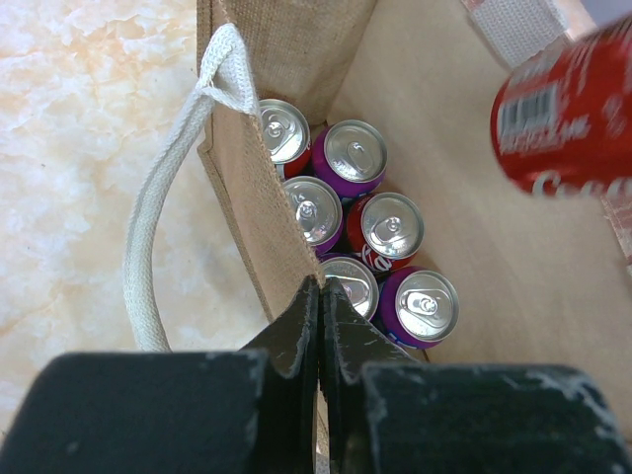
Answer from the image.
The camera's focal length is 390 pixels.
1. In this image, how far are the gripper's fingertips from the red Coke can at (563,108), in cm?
Distance is 10.9 cm.
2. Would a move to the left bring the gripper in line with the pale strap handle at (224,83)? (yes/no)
Yes
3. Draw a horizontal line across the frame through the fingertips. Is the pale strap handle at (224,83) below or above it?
In the frame, the pale strap handle at (224,83) is above the fingertips.
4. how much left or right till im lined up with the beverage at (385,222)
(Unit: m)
Roughly 0.047 m right.
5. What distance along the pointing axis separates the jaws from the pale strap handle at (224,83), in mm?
Something like 47 mm.
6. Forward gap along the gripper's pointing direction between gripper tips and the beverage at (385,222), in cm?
Approx. 11.8 cm.
